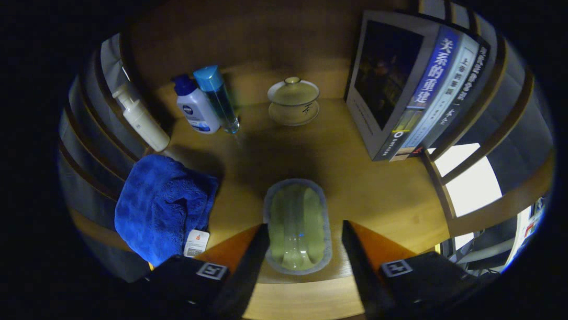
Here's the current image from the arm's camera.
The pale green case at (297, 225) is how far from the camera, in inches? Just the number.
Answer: 6.2
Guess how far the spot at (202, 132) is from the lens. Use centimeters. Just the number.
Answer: 30.8
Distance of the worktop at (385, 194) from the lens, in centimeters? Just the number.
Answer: 21.3
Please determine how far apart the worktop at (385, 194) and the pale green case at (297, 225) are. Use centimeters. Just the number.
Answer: 14.7
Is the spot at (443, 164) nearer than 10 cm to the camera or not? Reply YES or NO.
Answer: NO
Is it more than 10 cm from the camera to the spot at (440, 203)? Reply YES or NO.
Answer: YES
